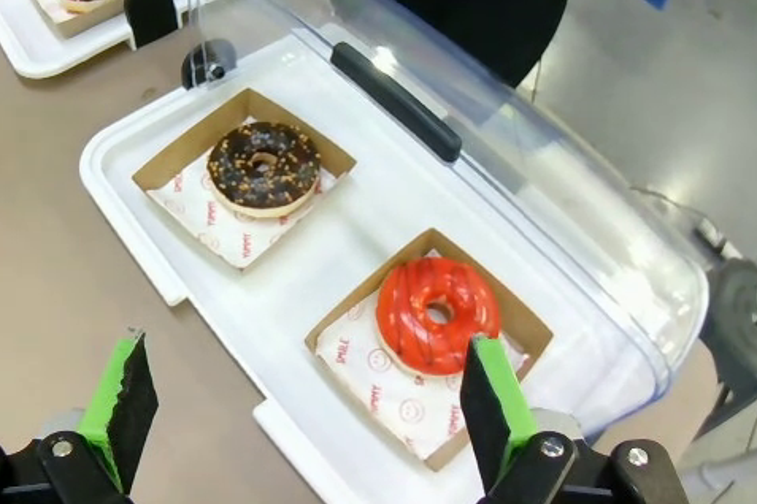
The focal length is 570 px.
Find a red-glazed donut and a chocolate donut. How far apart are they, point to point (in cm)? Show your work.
Red-glazed donut: pixel (441, 284), depth ≈ 40.9 cm
Chocolate donut: pixel (265, 164), depth ≈ 47.9 cm
Gap across the image ≈ 16.1 cm
Depth gap = 47.9 - 40.9 = 7.0 cm
Distance = √(gap across the image² + depth gap²) = √(16.1² + 7.0²) = 17.6 cm
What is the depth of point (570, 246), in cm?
26.7
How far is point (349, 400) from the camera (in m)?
0.394
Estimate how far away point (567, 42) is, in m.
2.014
